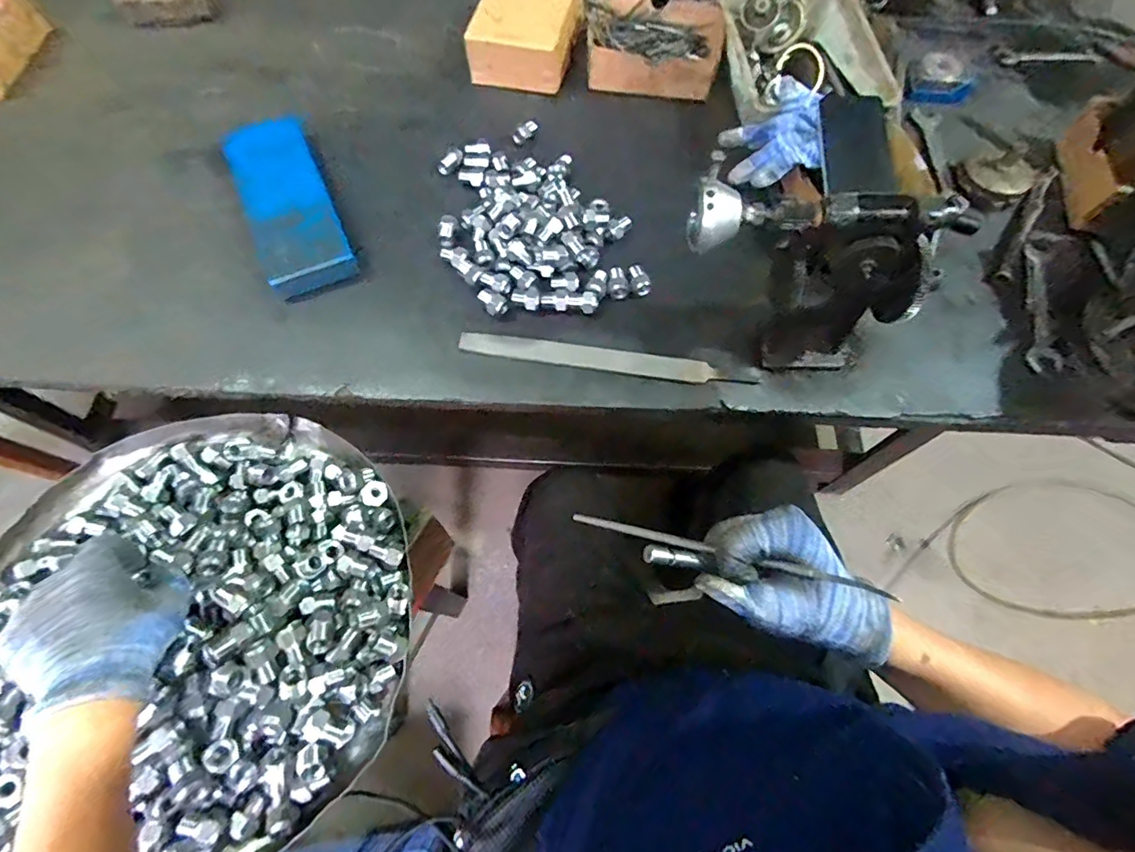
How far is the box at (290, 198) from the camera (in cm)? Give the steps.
Endpoints: (253, 123), (321, 290)
True size ~ 20.0 cm
Size in the image = sqrt((321 - 253)**2 + (290 - 123)**2) = 180 px
Focal length ~ 520 px
Distance from the camera = focal length * true size / size in the image = 520 * 20.0 / 180 = 57.8 cm
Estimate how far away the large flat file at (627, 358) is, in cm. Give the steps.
Endpoints: (458, 340), (758, 381)
True size ~ 30.7 cm
Size in the image = sqrt((758 - 458)**2 + (381 - 340)**2) = 303 px
Distance from the camera = focal length * true size / size in the image = 520 * 30.7 / 303 = 52.7 cm
